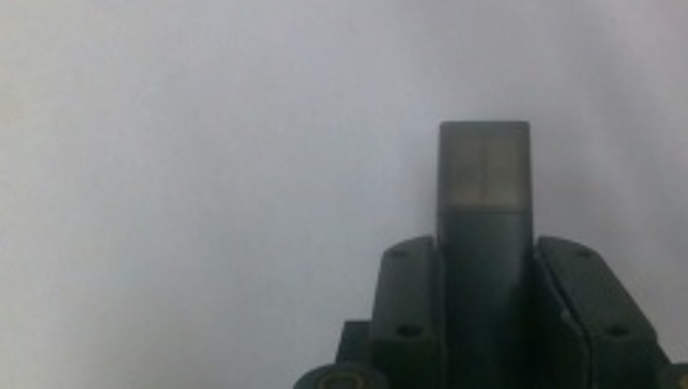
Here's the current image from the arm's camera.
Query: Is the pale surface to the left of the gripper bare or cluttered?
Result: bare
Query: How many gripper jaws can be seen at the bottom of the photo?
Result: two
Query: Tell me if the small dark block @ x=483, y=215 is nearer to the camera than 12 cm. Write 1 for yes and 0 for no.
Result: 1
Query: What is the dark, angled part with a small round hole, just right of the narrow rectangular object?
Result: It is a jaw of the gripper.
